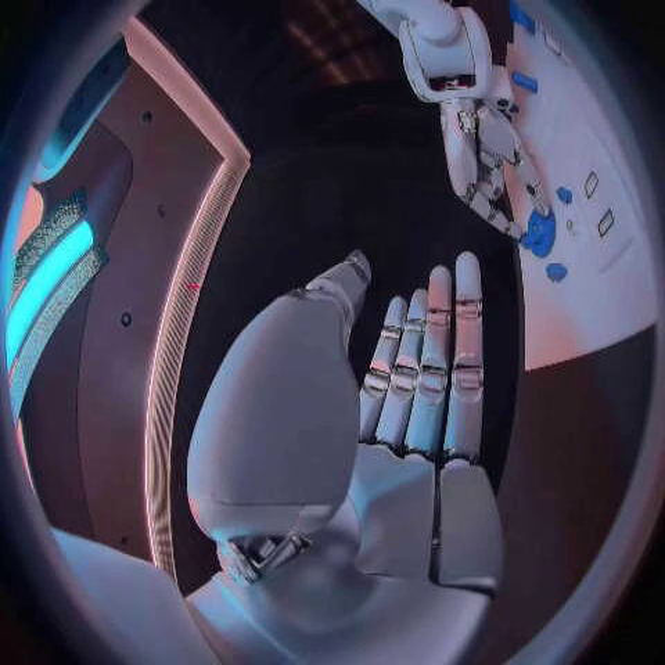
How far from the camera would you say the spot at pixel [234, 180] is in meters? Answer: 1.48
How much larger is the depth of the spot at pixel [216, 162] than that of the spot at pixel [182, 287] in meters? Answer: 0.21
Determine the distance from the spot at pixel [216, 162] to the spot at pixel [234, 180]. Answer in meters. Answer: 0.25
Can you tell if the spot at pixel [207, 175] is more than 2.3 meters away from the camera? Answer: No.
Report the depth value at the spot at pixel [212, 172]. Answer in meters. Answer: 1.31
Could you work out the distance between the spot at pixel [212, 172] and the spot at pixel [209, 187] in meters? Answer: 0.13
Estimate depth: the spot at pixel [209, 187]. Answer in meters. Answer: 1.33
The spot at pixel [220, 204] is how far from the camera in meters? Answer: 1.38
